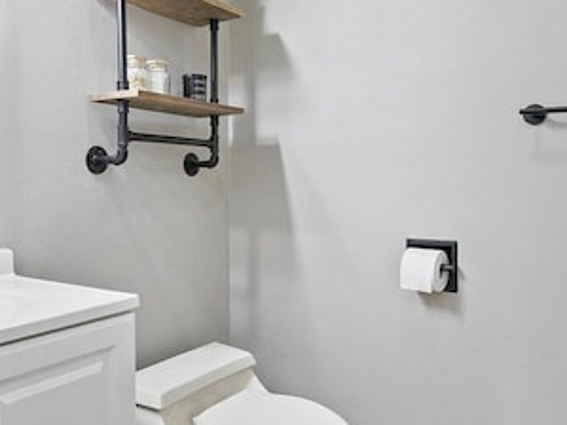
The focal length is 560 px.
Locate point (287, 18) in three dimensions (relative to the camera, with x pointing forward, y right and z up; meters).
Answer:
(2.00, 0.01, 0.71)

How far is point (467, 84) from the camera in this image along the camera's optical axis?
1.70 metres

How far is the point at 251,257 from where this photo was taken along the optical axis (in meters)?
2.14

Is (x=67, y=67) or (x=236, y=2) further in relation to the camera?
(x=236, y=2)

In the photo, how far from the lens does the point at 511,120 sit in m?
1.65

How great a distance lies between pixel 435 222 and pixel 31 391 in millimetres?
1259

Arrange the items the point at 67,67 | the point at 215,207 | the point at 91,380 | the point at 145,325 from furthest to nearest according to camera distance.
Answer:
the point at 215,207, the point at 145,325, the point at 67,67, the point at 91,380

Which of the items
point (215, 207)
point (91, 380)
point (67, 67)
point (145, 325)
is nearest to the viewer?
point (91, 380)

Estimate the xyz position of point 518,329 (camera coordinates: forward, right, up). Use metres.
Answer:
(1.67, 0.66, -0.33)

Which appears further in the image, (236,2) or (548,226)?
(236,2)

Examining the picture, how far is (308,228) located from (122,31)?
3.03 ft

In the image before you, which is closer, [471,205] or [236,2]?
[471,205]

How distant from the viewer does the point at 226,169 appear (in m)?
2.16

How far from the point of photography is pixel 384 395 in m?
1.90

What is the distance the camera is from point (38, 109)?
1.44 m

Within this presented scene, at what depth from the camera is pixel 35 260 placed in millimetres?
1451

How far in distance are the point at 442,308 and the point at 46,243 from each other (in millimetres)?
1198

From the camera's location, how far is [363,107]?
74.0 inches

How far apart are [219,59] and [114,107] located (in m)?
0.59

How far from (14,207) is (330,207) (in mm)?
1033

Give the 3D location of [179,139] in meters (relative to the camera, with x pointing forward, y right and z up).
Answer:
(1.79, -0.35, 0.24)

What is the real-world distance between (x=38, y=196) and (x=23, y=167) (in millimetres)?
88

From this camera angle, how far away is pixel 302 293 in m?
2.04
